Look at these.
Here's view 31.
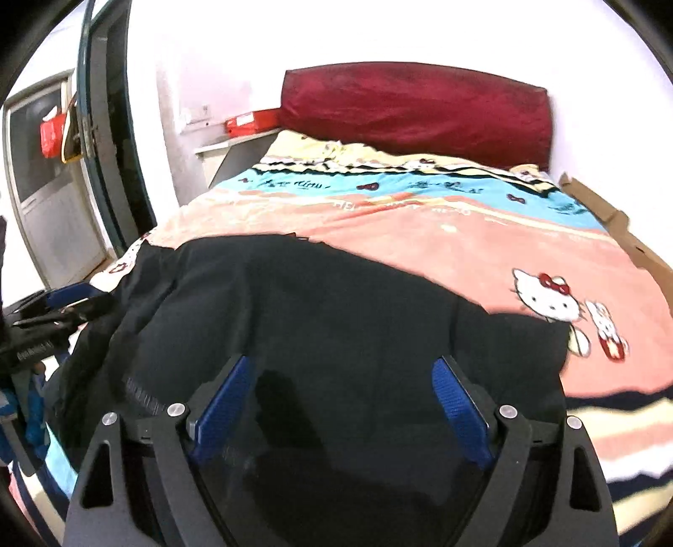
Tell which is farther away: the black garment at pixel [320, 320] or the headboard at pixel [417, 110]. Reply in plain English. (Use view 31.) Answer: I think the headboard.
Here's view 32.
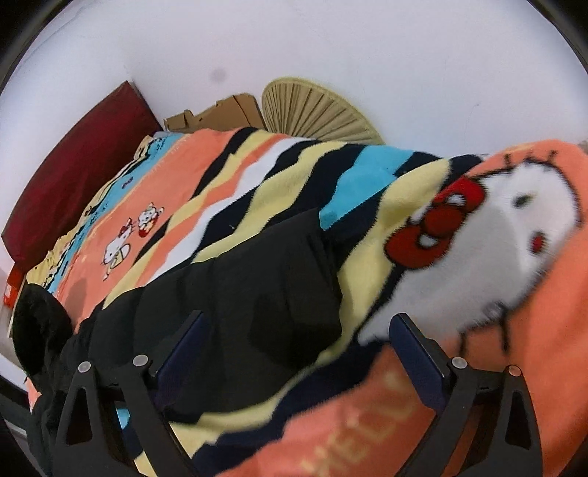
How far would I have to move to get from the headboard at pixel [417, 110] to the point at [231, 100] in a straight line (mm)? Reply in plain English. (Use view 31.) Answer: Around 1057 mm.
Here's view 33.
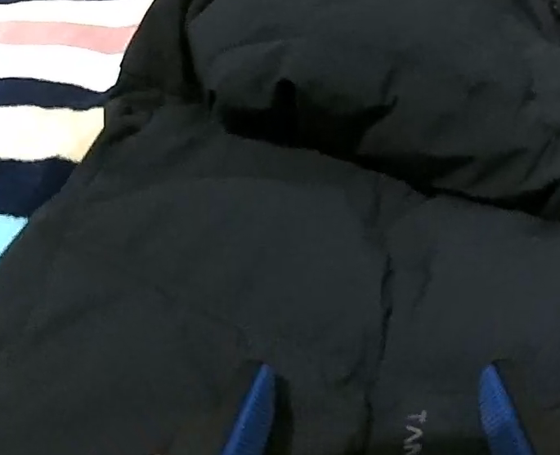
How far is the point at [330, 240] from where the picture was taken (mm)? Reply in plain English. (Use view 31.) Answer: Around 518 mm.
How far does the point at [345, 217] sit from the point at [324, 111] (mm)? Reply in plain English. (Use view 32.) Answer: Around 242 mm, point to point.
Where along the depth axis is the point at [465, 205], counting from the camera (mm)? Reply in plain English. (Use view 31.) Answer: It's about 656 mm away.
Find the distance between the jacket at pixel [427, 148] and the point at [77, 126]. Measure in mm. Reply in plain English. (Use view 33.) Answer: Around 184 mm, point to point.
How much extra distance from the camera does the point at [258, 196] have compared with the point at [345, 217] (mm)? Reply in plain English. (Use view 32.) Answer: by 69 mm
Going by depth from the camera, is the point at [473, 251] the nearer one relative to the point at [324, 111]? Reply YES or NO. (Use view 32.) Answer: YES
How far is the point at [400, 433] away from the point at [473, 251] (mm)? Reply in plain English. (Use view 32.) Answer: Just about 110 mm.
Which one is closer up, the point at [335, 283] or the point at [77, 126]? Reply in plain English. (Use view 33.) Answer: The point at [335, 283] is nearer the lens.
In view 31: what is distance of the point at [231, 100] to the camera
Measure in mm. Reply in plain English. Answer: About 1139 mm.
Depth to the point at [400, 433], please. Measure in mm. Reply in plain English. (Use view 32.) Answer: The camera is 80 mm from the point at [400, 433].
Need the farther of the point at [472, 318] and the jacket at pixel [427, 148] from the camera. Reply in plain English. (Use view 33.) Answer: The jacket at pixel [427, 148].
